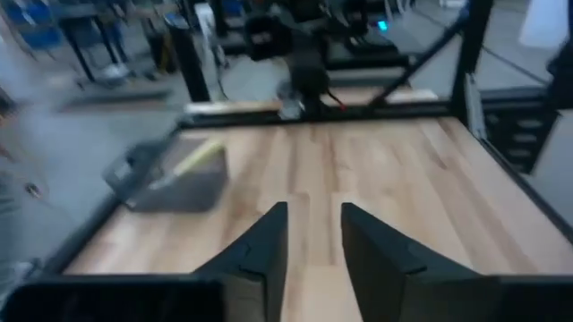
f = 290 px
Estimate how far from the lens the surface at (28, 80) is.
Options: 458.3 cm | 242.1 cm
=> 458.3 cm
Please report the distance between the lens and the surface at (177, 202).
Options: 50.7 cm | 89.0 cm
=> 50.7 cm
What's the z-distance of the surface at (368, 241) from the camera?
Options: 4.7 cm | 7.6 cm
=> 7.6 cm
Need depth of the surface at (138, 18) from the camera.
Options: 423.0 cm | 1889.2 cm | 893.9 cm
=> 423.0 cm
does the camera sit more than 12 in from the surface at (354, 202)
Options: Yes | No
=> Yes
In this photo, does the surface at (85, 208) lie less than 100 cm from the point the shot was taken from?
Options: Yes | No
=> No
